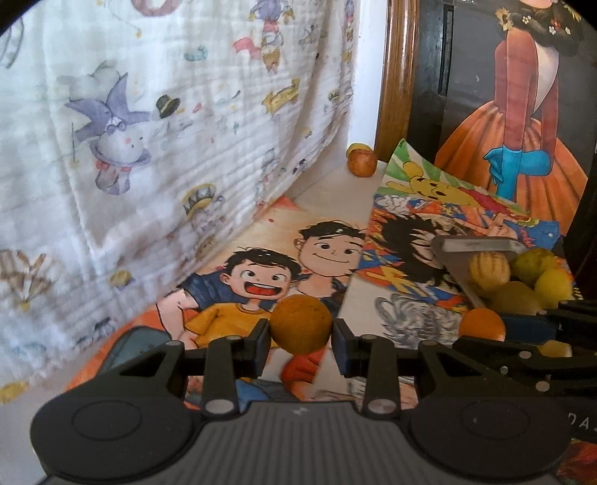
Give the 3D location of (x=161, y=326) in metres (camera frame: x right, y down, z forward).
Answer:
(-0.111, 0.054, 0.195)

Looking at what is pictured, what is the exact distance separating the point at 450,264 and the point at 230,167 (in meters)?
0.261

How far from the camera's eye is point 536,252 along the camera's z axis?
10.20 inches

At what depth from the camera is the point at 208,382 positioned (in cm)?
6.9

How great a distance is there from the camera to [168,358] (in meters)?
0.081

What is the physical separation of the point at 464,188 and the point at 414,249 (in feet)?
1.239

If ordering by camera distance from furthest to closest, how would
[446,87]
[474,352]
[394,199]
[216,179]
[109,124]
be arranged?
[446,87]
[394,199]
[216,179]
[474,352]
[109,124]

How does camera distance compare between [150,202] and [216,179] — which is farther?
[216,179]

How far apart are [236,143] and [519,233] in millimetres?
457

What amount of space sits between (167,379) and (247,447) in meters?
0.035

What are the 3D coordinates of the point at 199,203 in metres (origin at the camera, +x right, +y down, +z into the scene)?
(-0.073, -0.040, 0.188)

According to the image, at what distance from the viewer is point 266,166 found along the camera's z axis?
266 mm

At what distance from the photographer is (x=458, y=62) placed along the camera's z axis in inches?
22.41

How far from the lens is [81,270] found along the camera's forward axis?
0.114 m

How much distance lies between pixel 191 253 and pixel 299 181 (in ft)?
0.920

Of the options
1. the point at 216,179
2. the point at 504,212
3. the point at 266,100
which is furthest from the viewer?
the point at 504,212

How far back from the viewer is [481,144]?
674mm

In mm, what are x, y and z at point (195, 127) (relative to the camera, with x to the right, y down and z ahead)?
(-70, -87, 160)

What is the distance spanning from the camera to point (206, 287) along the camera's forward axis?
0.788 ft

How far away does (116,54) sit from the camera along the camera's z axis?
0.088 metres

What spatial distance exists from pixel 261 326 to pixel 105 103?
142 mm

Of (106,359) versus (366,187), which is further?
(366,187)
